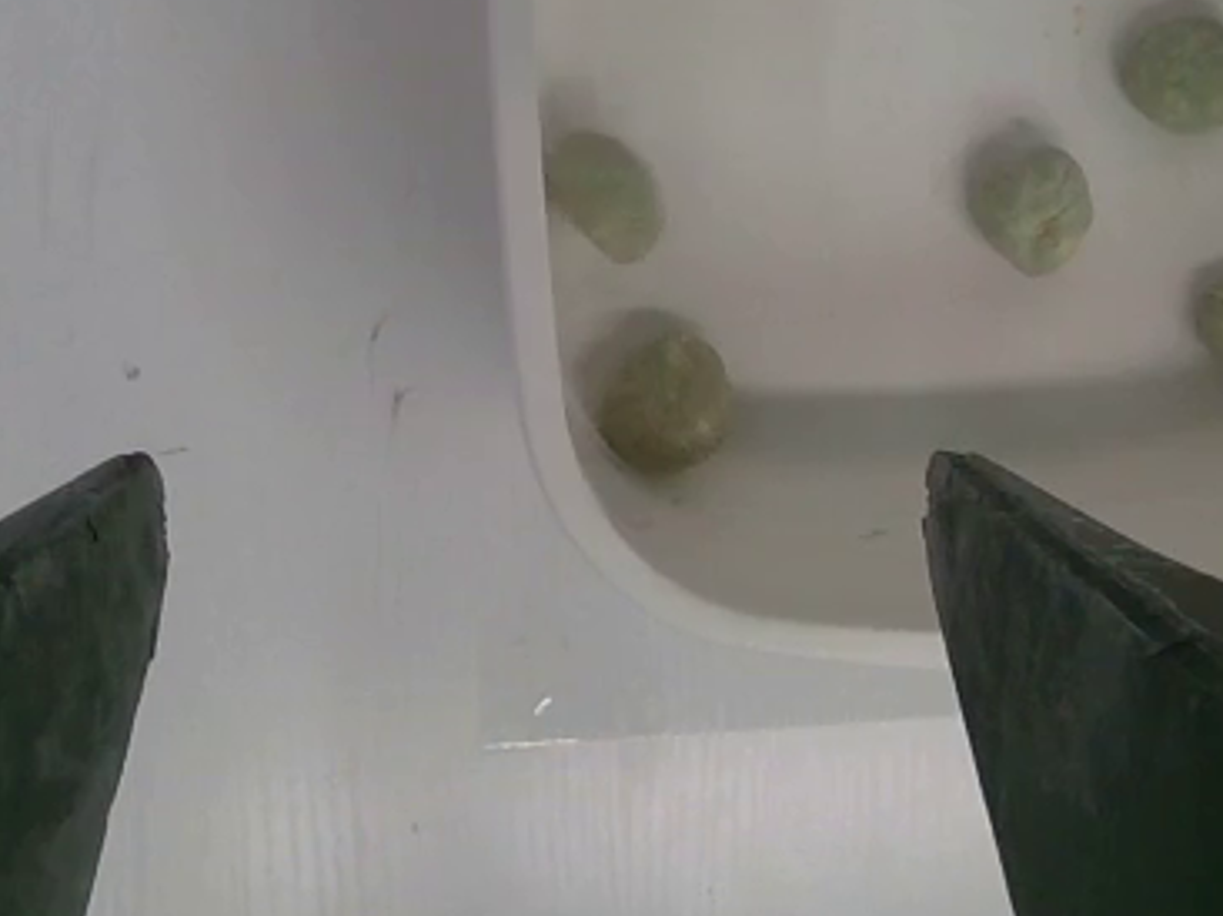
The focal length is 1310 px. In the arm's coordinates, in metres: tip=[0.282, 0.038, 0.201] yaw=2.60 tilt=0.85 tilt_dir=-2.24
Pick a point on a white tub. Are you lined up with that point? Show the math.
White tub: pixel (820, 580)
Spot straight below the gripper: (448, 370)
Gap right in the image ≈ 0.082 m
Gap up in the image ≈ -0.047 m
Image right, in the arm's axes = (cos(yaw), sin(yaw)) = (cos(2.60), sin(2.60)) = (-0.857, 0.516)
Image up, in the arm's axes = (-sin(yaw), cos(yaw)) = (-0.516, -0.857)
Move = gap right × image right + gap up × image up = 0.082 × (-0.857, 0.516) + (-0.047) × (-0.516, -0.857) = (-0.046, 0.083) m
New position = tip + move = (0.282, 0.038) + (-0.046, 0.083) = (0.236, 0.121) m
Distance to move = √((-0.046)² + 0.083²) = 0.095 m
Lined up (within 0.02 m)? 0.095 ≥ 0.02, so no
